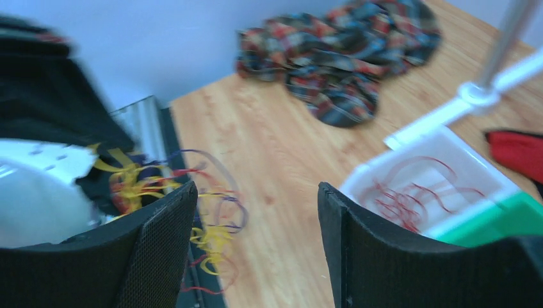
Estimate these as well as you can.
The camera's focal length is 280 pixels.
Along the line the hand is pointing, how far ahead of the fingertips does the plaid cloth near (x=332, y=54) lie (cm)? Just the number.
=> 39.8
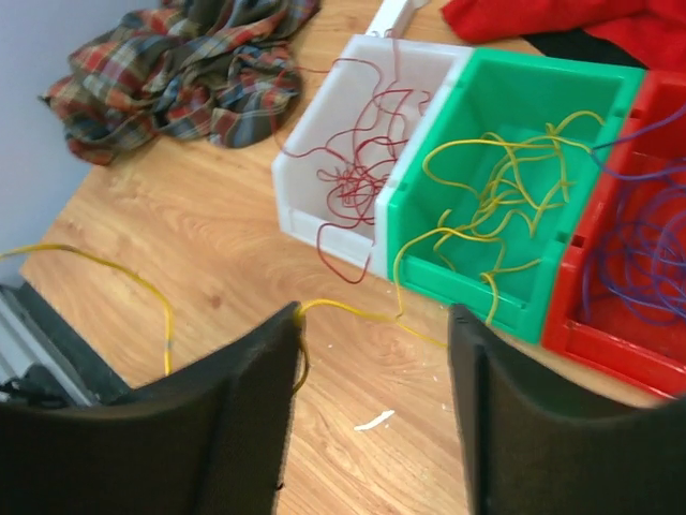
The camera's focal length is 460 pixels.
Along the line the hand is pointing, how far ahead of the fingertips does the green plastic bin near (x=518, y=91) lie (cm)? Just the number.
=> 23.6
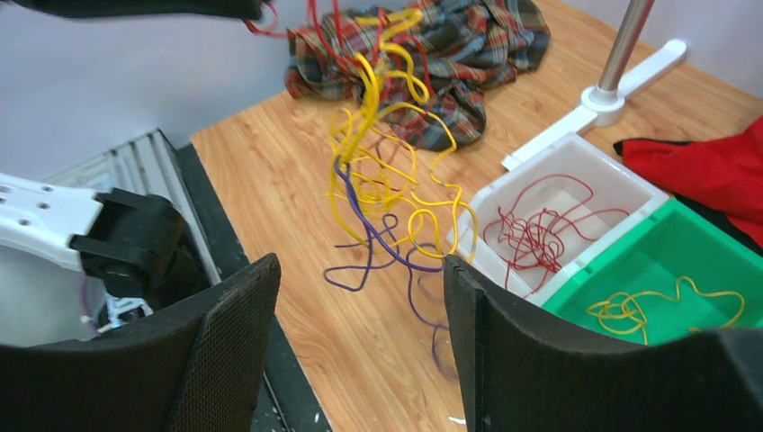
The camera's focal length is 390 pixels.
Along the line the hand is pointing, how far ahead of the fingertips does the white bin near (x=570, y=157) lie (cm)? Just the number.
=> 24.7
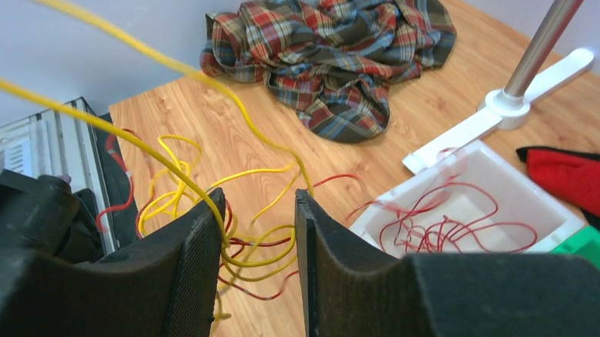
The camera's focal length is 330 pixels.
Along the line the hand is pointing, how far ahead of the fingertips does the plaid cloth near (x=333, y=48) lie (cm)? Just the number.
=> 36.5
